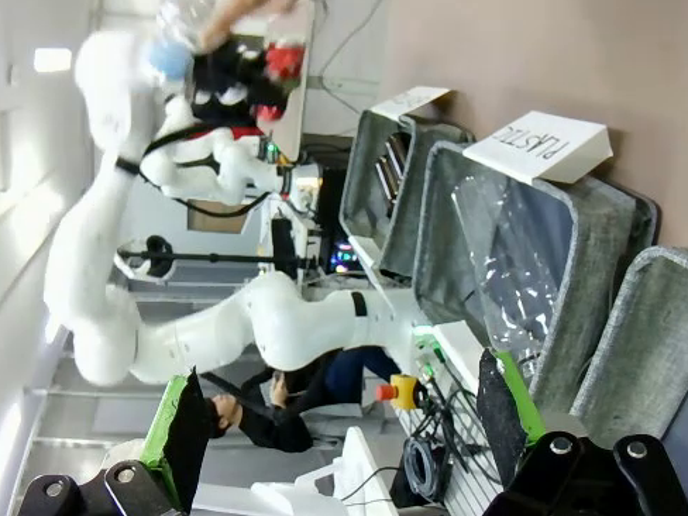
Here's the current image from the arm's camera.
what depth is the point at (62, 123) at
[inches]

That's 160.7 in.

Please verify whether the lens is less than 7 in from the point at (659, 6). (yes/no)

no

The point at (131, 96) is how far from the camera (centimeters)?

Looks like 66.5 cm.

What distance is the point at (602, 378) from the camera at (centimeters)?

I'd say 34.4 cm.

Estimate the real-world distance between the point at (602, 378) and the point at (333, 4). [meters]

2.509 m or so.

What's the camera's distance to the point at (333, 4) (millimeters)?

The camera is 2423 mm from the point at (333, 4).

